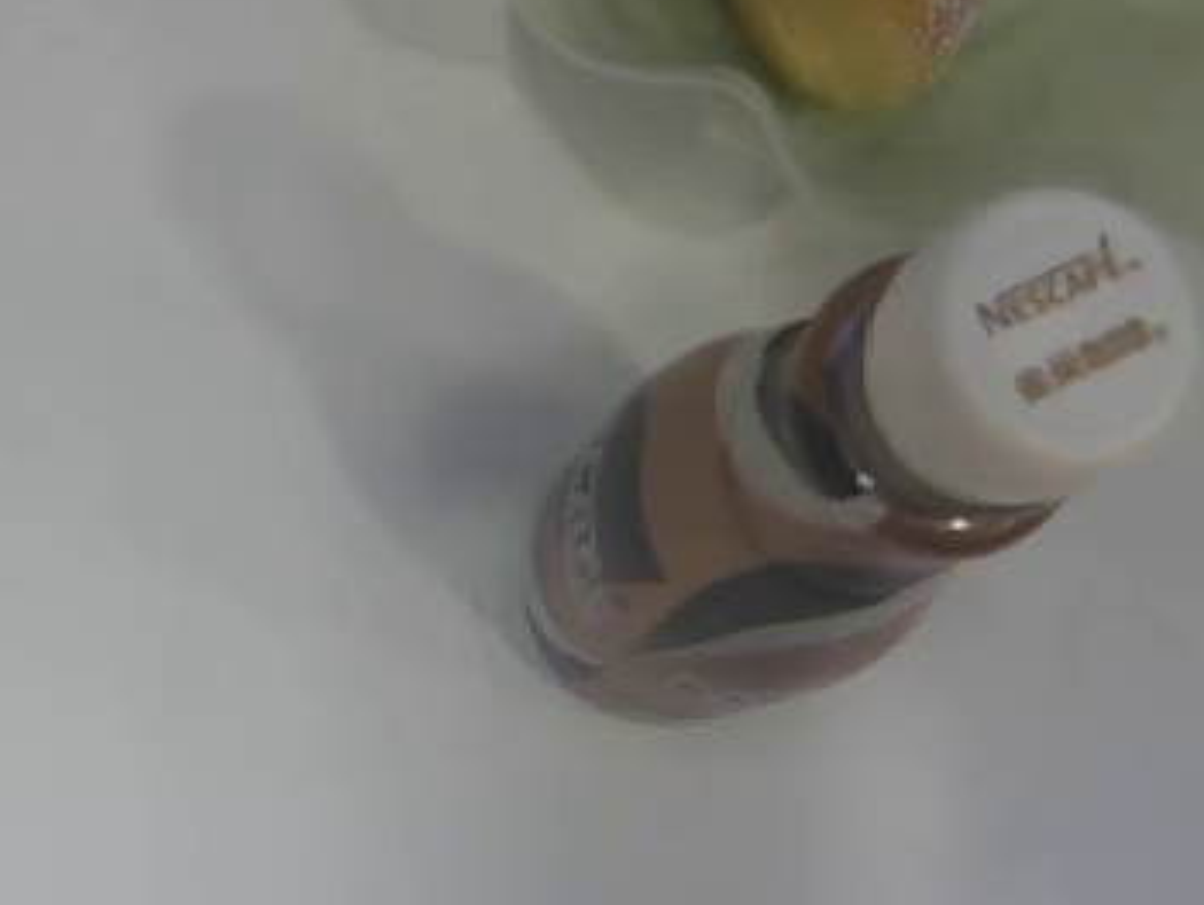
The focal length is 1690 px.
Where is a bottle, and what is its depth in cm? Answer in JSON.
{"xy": [761, 521], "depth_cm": 23.0}
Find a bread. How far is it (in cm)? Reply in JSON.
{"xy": [854, 5], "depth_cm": 31.3}
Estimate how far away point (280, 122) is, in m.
0.346
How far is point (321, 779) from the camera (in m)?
0.331
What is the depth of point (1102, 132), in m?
0.360
